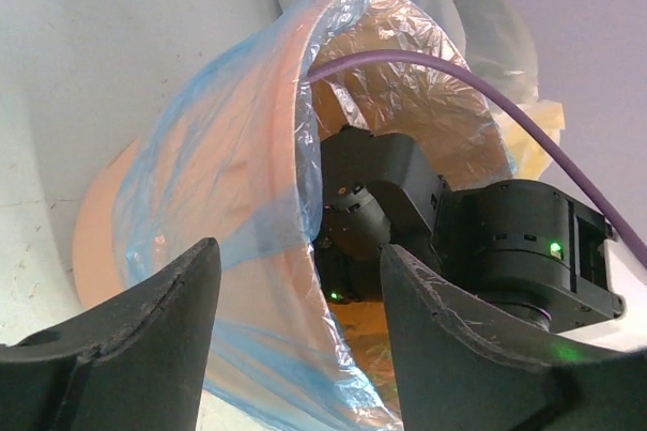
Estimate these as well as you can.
Query: fingertips to the light-blue trash bag seen at 220,183, forward component along the gripper's pointing direction only? Use a full sentence.
Result: The gripper's remaining advance to be level with the light-blue trash bag seen at 220,183 is 4.1 centimeters.
Query: Does the light-blue trash bag seen at 220,183 lie on the left-hand or right-hand side of the gripper? Use a full sentence.
Result: The side of the gripper that the light-blue trash bag seen at 220,183 is on is the left.
